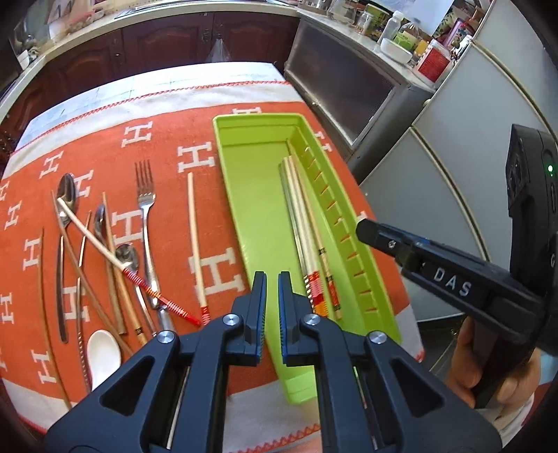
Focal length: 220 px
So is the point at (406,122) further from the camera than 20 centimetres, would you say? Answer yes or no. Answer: Yes.
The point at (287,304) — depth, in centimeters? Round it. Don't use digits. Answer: Nine centimetres.
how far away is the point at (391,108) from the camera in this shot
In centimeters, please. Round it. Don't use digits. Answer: Fifty centimetres.
